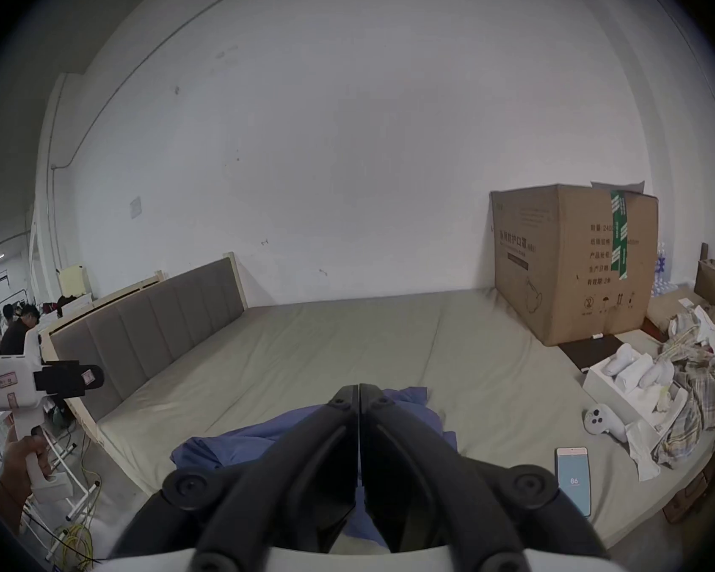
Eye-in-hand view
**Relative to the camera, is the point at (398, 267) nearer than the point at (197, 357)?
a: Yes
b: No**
b: No

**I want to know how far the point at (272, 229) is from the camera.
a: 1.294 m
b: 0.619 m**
a: 1.294 m

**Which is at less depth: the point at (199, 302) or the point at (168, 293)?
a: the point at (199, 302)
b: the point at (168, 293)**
b: the point at (168, 293)

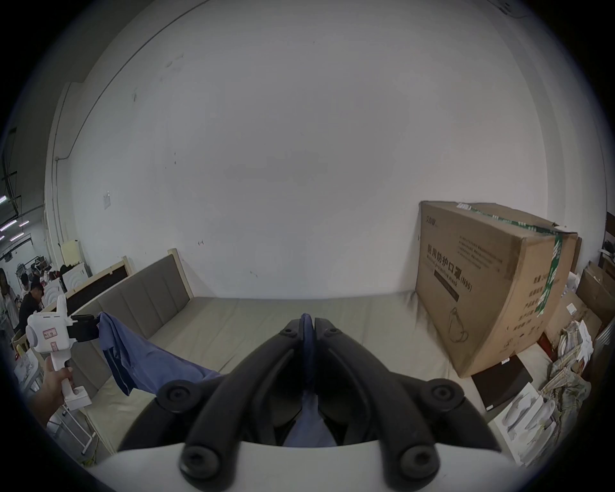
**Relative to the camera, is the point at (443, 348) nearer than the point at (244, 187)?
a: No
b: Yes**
b: Yes

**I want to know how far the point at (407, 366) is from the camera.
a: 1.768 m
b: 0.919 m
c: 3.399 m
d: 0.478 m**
d: 0.478 m

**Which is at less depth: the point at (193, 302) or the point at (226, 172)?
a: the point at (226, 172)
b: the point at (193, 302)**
a: the point at (226, 172)

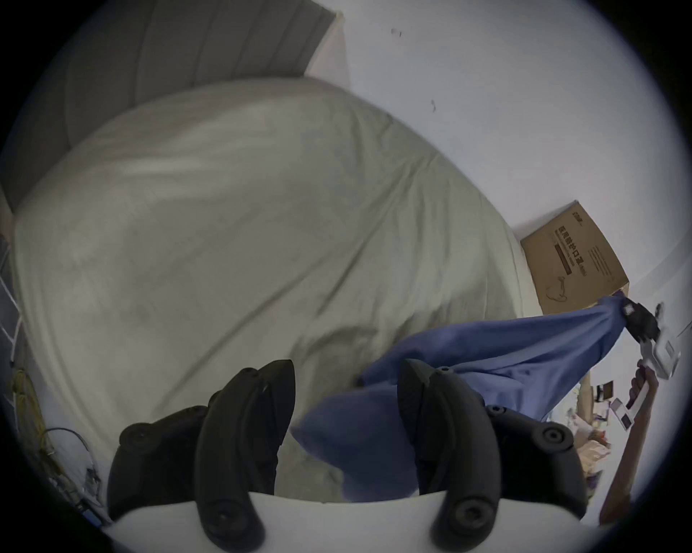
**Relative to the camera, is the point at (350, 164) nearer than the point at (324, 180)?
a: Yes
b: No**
b: No

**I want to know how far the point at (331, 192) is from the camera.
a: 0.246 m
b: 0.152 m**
a: 0.246 m

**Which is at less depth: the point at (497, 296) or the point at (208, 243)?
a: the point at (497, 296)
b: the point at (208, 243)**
b: the point at (208, 243)

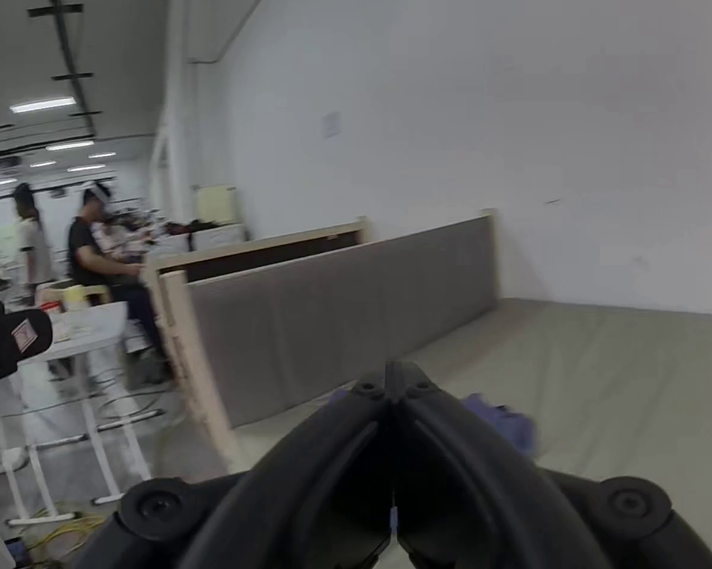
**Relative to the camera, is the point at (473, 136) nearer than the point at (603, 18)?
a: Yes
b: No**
b: No

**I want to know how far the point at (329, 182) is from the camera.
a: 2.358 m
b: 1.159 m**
a: 2.358 m

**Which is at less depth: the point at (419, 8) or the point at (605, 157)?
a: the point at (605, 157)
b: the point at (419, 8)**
a: the point at (605, 157)

